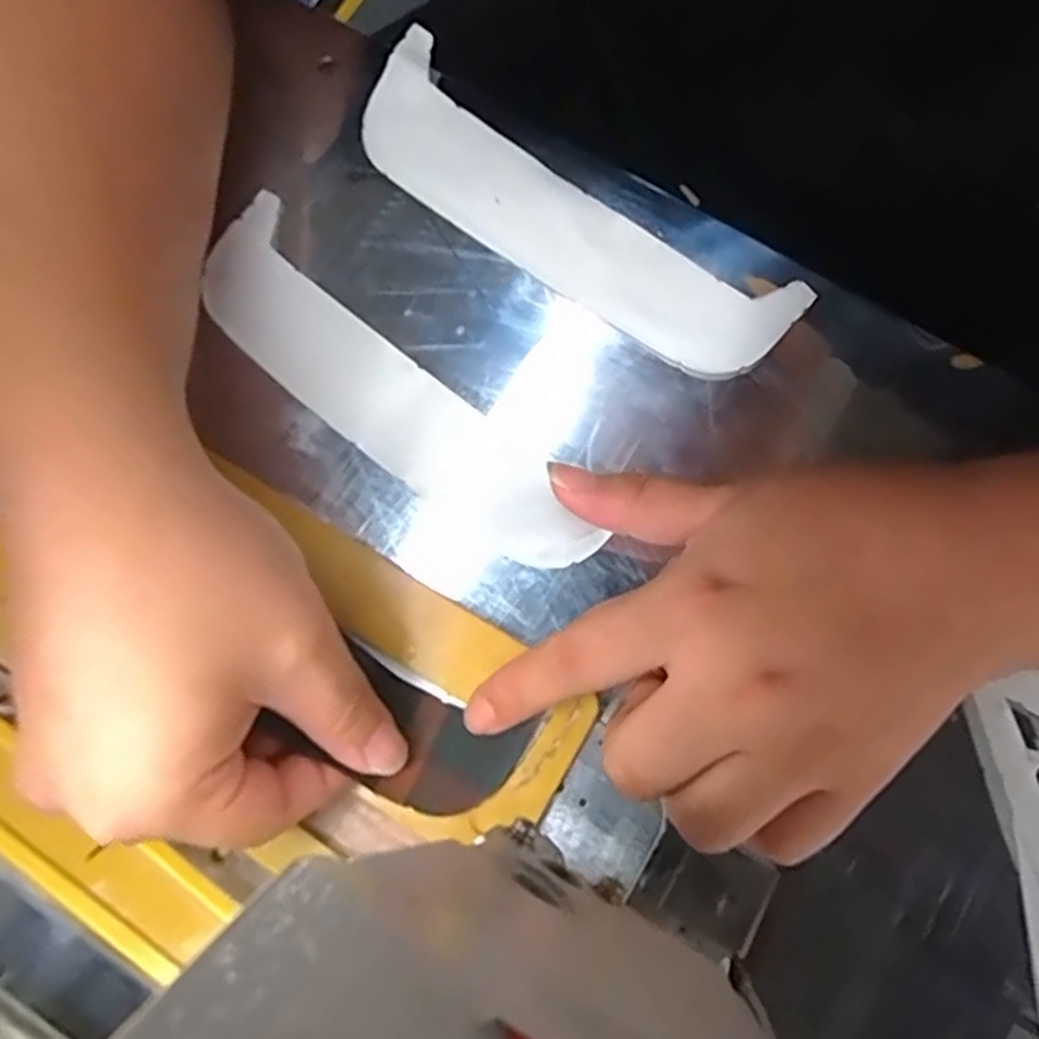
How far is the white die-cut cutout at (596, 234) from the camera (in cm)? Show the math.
Edge pixels: (375, 81), (773, 348)
Real span ≈ 19.3 cm
Span in pixels = √((773 - 375)² + (348 - 81)²) = 479 px
Focal length ≈ 780 px
Depth = focal length × real span / span in pixels = 780 × 19.3 / 479 = 31.4 cm
